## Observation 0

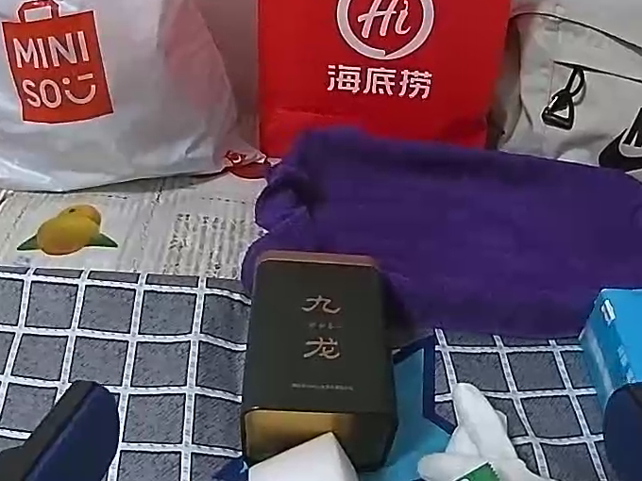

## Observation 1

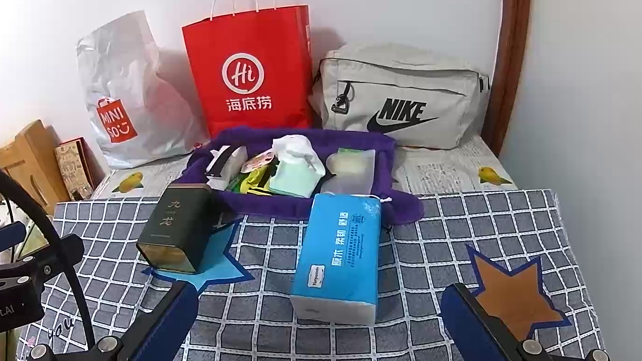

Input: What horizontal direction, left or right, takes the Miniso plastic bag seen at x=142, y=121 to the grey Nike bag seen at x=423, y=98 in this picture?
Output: right
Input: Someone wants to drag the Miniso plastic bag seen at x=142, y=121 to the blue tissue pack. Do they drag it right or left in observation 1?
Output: right
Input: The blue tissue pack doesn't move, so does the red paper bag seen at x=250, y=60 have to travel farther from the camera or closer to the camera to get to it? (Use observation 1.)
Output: closer
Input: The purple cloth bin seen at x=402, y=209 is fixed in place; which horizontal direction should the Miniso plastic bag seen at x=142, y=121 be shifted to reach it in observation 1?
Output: right
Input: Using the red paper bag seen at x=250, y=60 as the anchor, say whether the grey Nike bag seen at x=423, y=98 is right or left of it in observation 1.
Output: right
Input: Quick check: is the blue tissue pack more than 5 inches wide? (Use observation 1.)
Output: nope
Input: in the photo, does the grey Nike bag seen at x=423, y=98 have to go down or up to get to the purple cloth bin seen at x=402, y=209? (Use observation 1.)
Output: down
